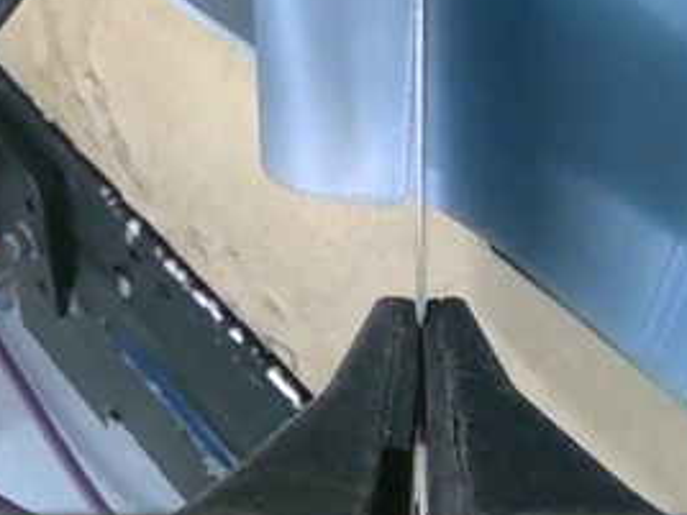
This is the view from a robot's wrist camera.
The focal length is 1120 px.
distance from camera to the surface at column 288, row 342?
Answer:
Estimated at 29.5 centimeters.
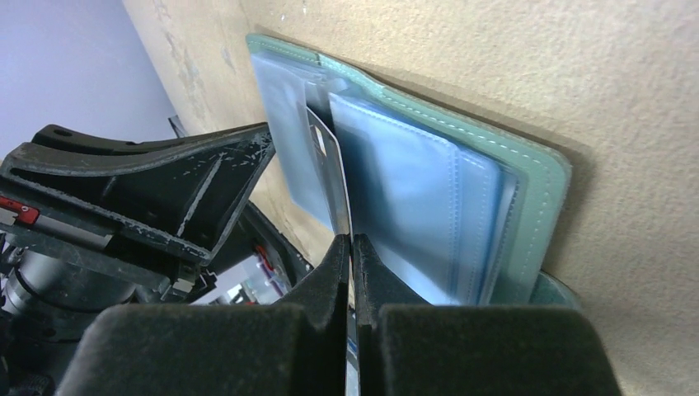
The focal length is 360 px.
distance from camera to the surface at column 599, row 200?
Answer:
Estimated at 7.9 centimeters.
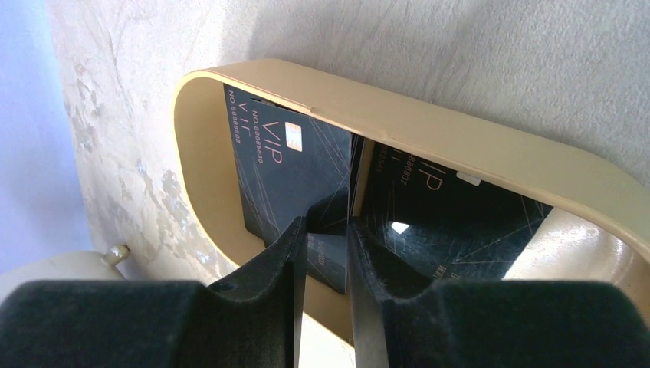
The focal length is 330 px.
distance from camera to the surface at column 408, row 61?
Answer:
Estimated at 12.0 centimeters.
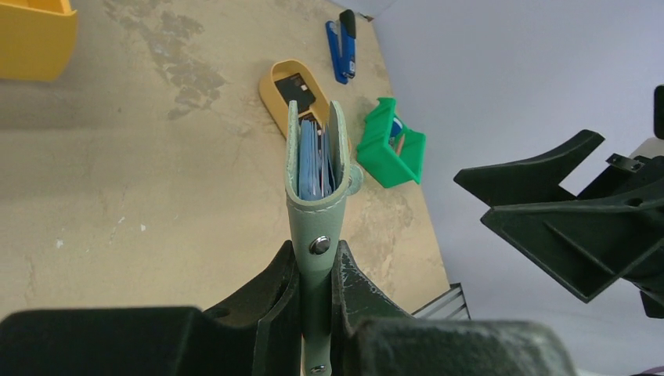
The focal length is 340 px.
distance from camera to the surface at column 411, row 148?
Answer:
Estimated at 73.3 centimeters.
